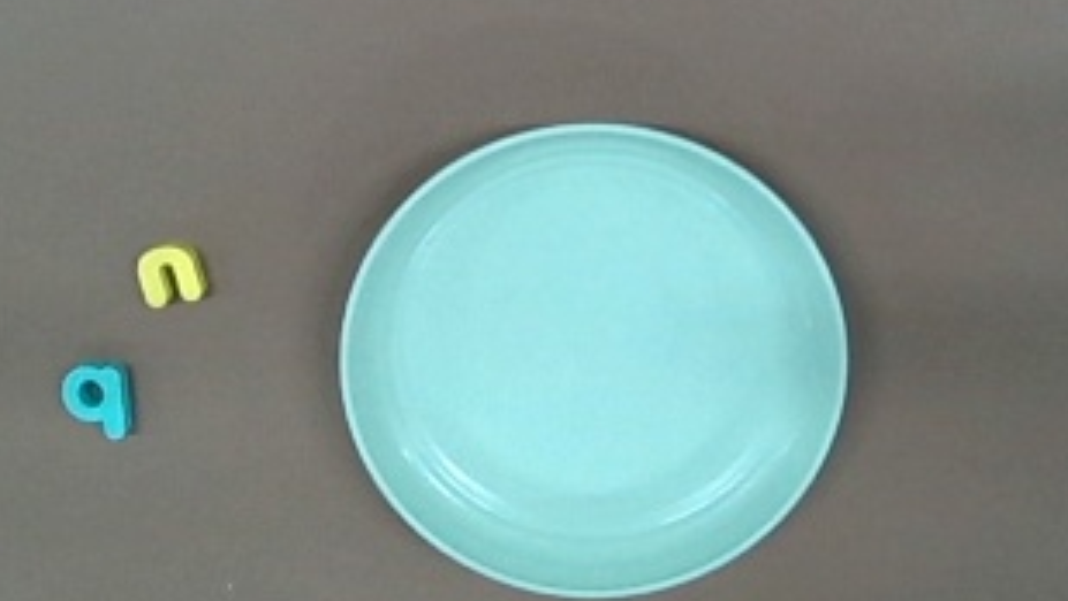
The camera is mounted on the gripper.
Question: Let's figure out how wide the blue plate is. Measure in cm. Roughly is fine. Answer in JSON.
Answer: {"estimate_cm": 20}

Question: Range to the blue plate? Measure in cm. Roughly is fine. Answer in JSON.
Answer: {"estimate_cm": 54}

